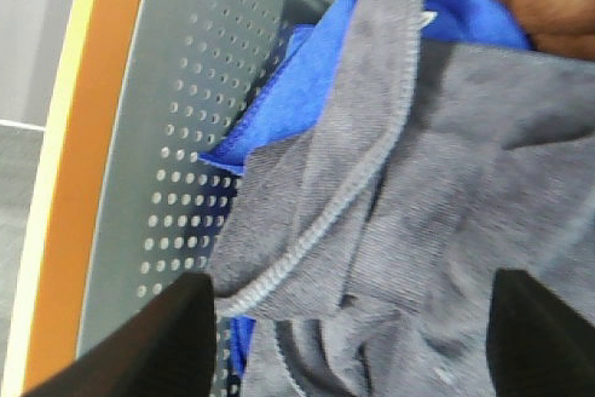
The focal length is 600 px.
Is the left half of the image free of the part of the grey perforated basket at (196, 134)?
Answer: no
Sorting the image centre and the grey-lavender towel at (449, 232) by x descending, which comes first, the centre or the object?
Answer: the object
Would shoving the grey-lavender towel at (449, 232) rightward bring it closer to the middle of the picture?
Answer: no
